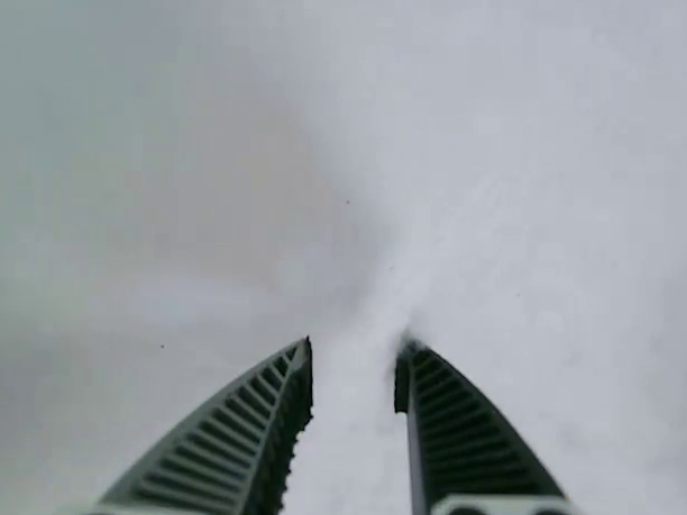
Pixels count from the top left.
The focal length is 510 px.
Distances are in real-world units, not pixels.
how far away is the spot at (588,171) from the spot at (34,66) around 159 millimeters
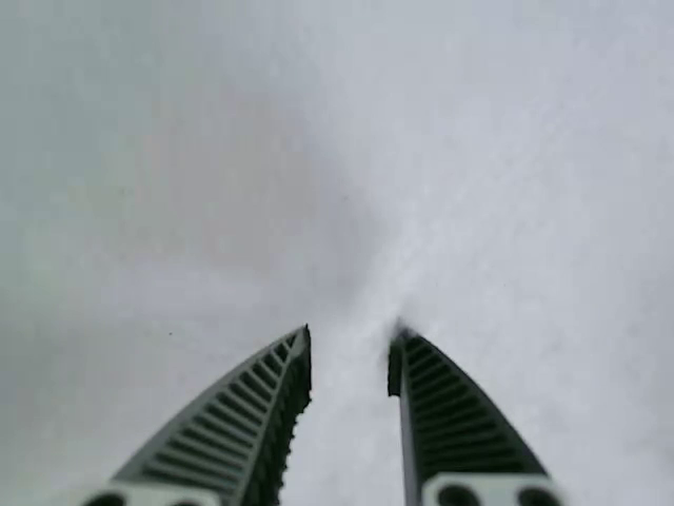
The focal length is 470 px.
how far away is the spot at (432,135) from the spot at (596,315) around 80 millimeters
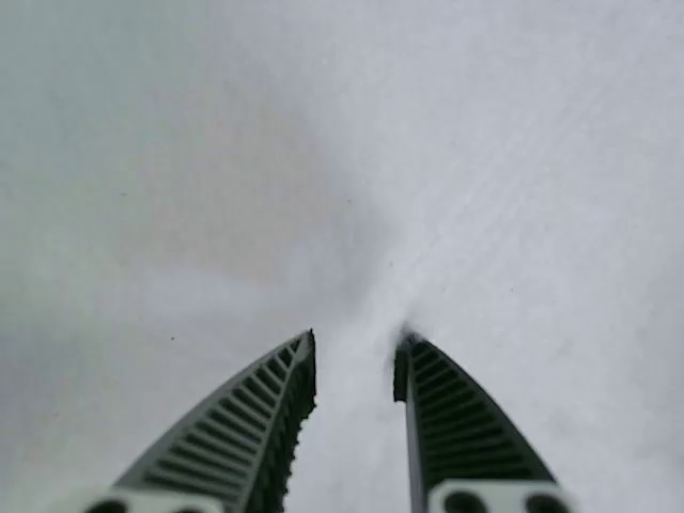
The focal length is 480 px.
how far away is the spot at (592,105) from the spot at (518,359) around 84 millimeters
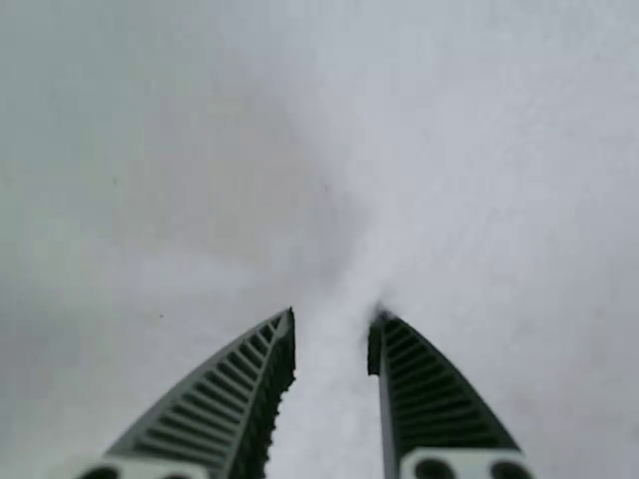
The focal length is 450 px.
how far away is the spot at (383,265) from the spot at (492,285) around 38 millimeters
